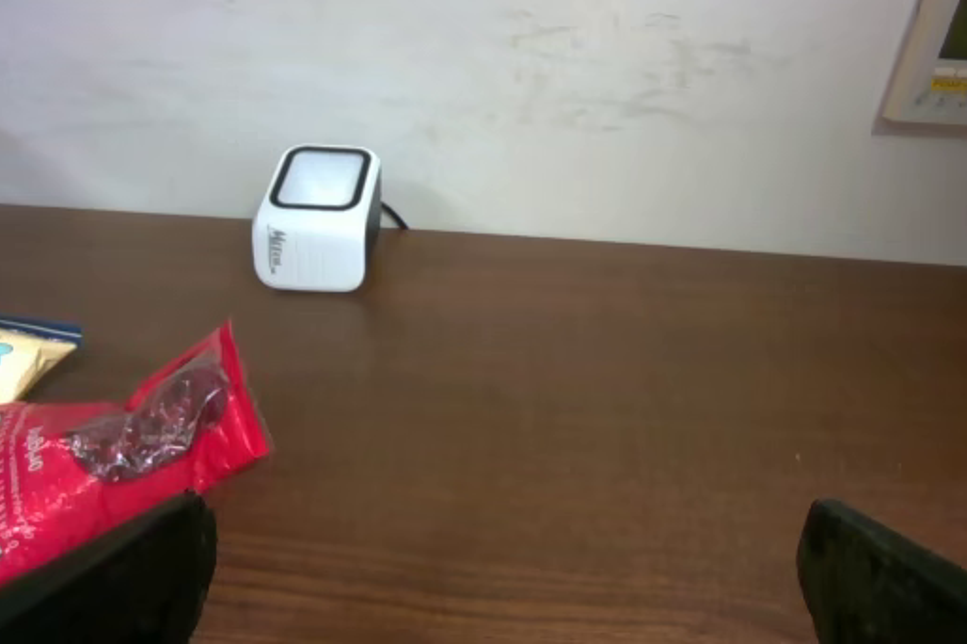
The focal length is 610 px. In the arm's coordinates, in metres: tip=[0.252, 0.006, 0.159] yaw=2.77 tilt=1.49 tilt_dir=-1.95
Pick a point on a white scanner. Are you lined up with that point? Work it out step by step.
White scanner: at (315, 228)
Spot straight below the gripper: below the image
Gap right in the image ≈ -0.146 m
Gap up in the image ≈ 0.377 m
Image right, in the arm's axes = (cos(yaw), sin(yaw)) = (cos(2.77), sin(2.77)) = (-0.932, 0.363)
Image up, in the arm's axes = (-sin(yaw), cos(yaw)) = (-0.363, -0.932)
Move = gap right × image right + gap up × image up = -0.146 × (-0.932, 0.363) + 0.377 × (-0.363, -0.932) = (-0.001, -0.404) m
Target = tip + move = (0.252, 0.006) + (-0.001, -0.404) = (0.251, -0.398) m
Length of the move = √((-0.001)² + (-0.404)²) = 0.404 m
Lined up (within 0.02 m)? 0.404 ≥ 0.02, so no
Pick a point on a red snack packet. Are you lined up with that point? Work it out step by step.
Red snack packet: at (34, 473)
Spot straight below the gripper: below the image
Gap right in the image ≈ -0.205 m
Gap up in the image ≈ 0.133 m
Image right, in the arm's axes = (cos(yaw), sin(yaw)) = (cos(2.77), sin(2.77)) = (-0.932, 0.363)
Image up, in the arm's axes = (-sin(yaw), cos(yaw)) = (-0.363, -0.932)
Move = gap right × image right + gap up × image up = -0.205 × (-0.932, 0.363) + 0.133 × (-0.363, -0.932) = (0.143, -0.198) m
Target = tip + move = (0.252, 0.006) + (0.143, -0.198) = (0.395, -0.192) m
Length of the move = √(0.143² + (-0.198)²) = 0.244 m
Lined up (within 0.02 m)? 0.244 ≥ 0.02, so no
